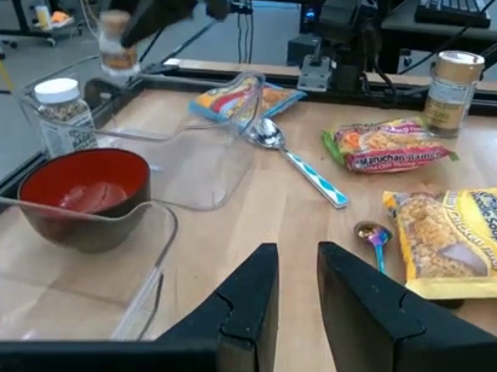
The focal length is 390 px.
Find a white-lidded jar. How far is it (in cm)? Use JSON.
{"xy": [64, 109], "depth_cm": 42.2}
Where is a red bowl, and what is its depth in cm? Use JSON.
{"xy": [91, 181], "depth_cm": 39.3}
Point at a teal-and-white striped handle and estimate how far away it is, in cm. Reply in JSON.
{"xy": [333, 195], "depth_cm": 43.1}
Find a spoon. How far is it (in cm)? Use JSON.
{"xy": [266, 134], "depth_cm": 53.7}
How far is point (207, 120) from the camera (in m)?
0.602
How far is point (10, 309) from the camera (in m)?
0.313
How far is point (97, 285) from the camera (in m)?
0.336
